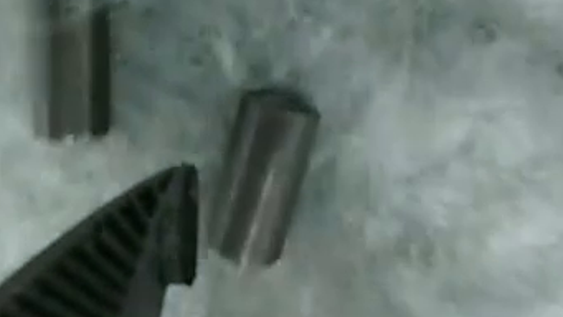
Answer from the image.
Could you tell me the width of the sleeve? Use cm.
1.8cm
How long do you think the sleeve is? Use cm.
4.0cm
